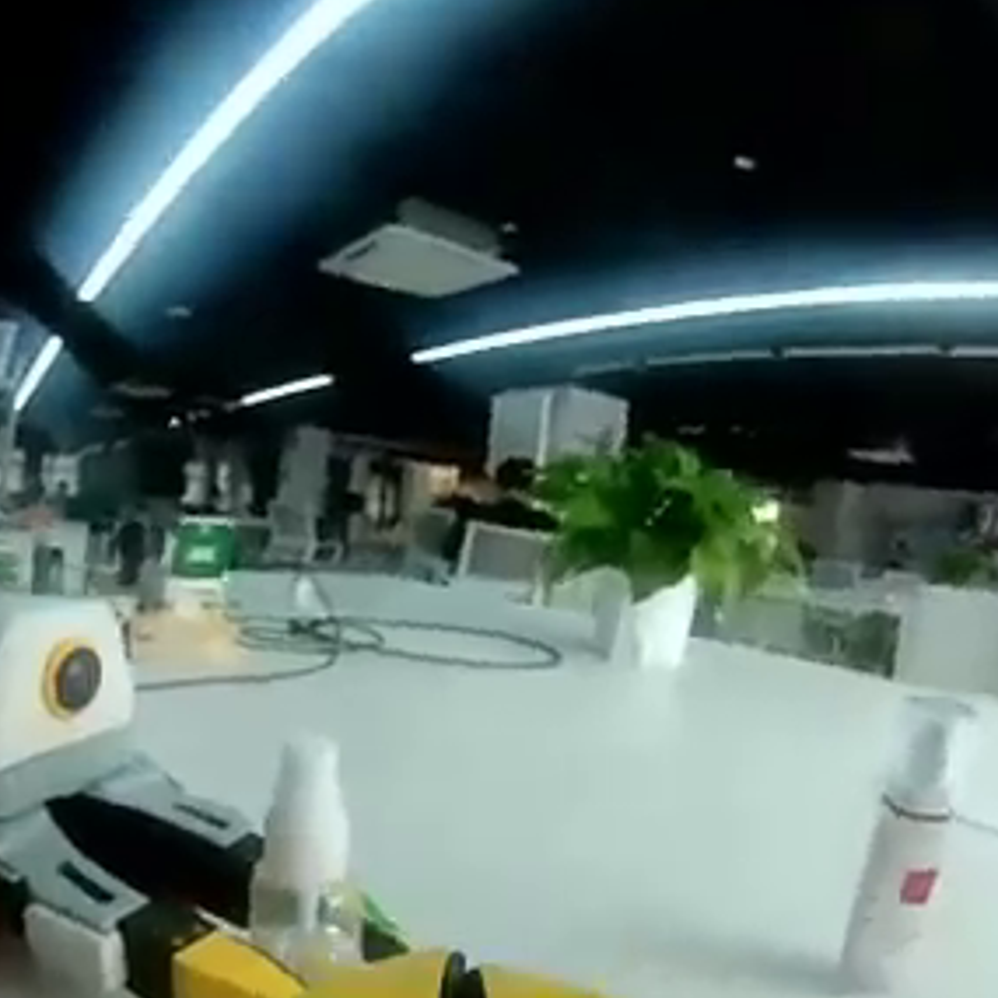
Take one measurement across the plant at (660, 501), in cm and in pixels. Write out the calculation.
Actual size ≈ 18.2 cm
Edge pixels: (649, 444), (677, 578)
Size in the image = √((677 − 649)² + (578 − 444)²) = 137 px
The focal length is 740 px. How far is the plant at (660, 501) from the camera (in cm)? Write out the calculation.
Depth = focal length × actual size / size in the image = 740 × 18.2 / 137 = 98.3 cm
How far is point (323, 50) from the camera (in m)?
2.395
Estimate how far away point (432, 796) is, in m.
0.449
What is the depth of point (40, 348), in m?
4.768
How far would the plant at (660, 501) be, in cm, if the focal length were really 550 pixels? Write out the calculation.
Depth = focal length × actual size / size in the image = 550 × 18.2 / 137 = 73.1 cm
